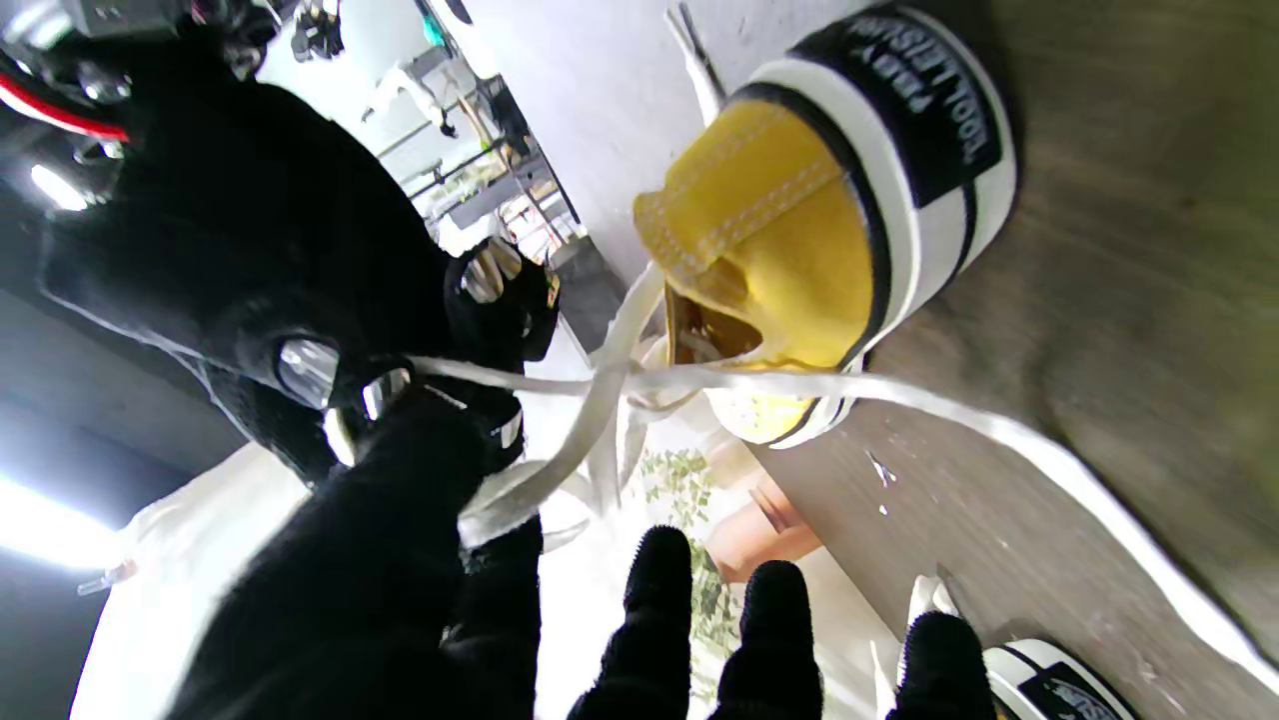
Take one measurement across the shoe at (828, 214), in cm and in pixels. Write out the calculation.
True size ≈ 5.5 cm
Edges: (725, 109), (918, 307)
Size in the image = √((918 − 725)² + (307 − 109)²) = 277 px
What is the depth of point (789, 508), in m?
0.578
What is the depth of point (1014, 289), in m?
0.118
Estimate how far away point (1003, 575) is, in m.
0.205
